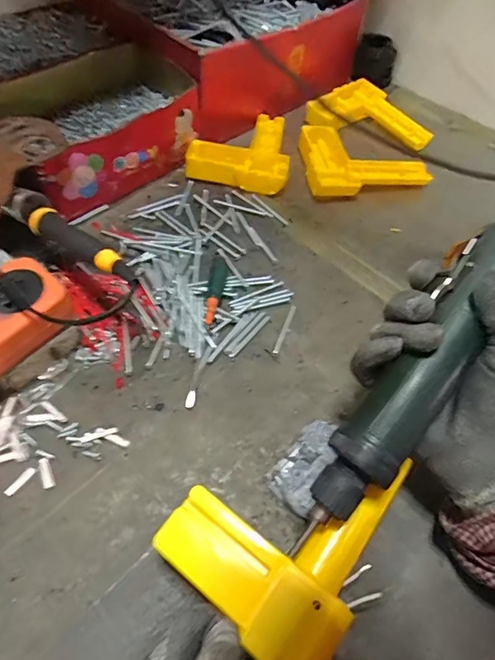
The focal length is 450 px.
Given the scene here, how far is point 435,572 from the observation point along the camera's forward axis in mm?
303

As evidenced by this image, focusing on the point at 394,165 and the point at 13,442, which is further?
the point at 394,165

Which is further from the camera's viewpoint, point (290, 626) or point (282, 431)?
point (282, 431)

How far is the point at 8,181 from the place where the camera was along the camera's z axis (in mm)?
375

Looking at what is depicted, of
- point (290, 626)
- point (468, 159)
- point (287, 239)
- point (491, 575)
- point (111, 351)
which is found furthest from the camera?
point (468, 159)

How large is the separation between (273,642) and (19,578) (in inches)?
6.61

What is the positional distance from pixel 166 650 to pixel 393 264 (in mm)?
376

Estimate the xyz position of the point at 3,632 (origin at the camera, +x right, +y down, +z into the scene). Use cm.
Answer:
(-14.7, 18.2, 27.2)

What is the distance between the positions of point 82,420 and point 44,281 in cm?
11.1

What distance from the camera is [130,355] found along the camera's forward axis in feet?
1.25

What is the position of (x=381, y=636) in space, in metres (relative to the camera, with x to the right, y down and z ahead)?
(0.083, 0.190, 0.280)

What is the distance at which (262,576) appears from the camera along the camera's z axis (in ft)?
0.81

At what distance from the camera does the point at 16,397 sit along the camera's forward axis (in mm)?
351

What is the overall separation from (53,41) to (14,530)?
1.763 ft

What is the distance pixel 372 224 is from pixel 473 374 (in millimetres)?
270

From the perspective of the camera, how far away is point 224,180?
50.9 cm

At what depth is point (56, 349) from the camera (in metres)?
0.36

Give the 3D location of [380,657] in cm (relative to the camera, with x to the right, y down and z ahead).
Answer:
(8.1, 19.9, 27.4)

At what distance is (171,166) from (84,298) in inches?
8.34

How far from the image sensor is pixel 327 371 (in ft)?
1.27

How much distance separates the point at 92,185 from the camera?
453 mm

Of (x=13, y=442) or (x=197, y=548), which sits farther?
(x=13, y=442)

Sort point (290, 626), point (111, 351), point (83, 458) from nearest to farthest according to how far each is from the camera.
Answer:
1. point (290, 626)
2. point (83, 458)
3. point (111, 351)
